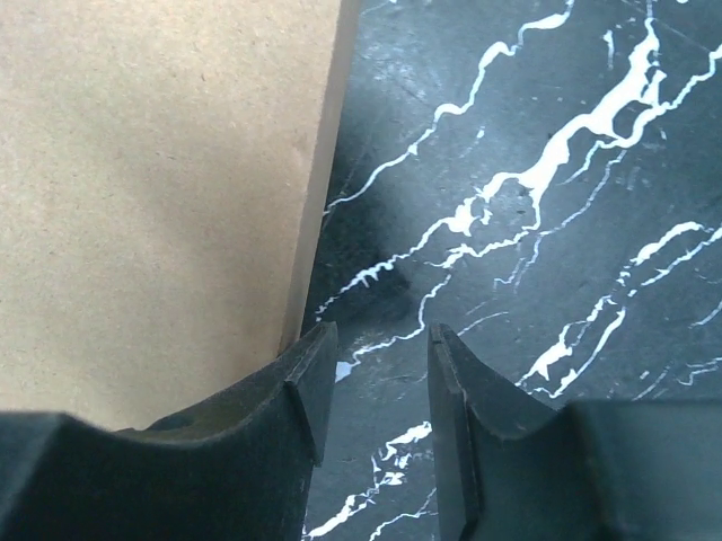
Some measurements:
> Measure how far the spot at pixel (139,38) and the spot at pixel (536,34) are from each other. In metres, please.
That's roughly 0.119 m.
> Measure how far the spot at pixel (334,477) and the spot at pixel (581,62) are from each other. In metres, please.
That's roughly 0.176 m.
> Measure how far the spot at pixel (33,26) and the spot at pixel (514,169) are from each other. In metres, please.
That's roughly 0.149 m.
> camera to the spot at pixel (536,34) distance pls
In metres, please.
Close to 0.150 m.
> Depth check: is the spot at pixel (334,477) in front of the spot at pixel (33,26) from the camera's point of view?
no
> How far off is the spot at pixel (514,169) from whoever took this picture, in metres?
Depth: 0.162 m.
